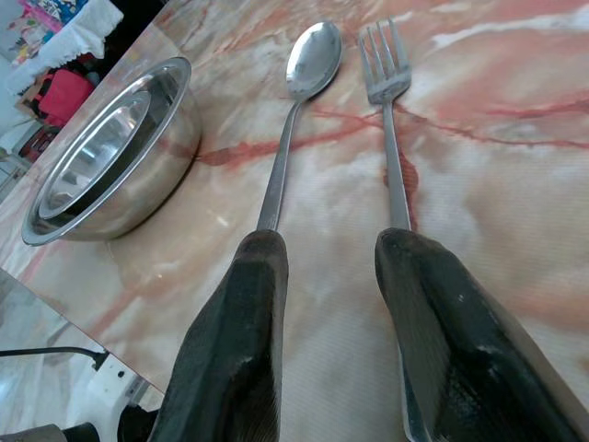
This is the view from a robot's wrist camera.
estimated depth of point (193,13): 22.3 inches
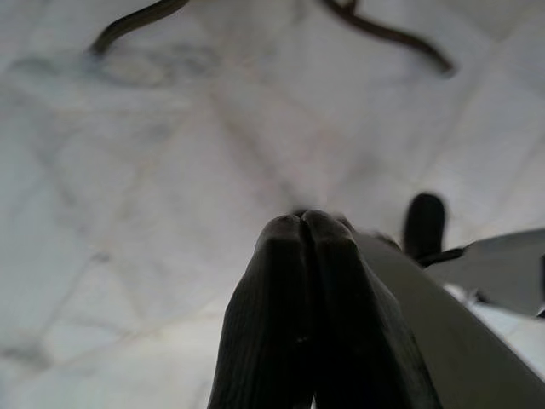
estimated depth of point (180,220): 25.5 inches
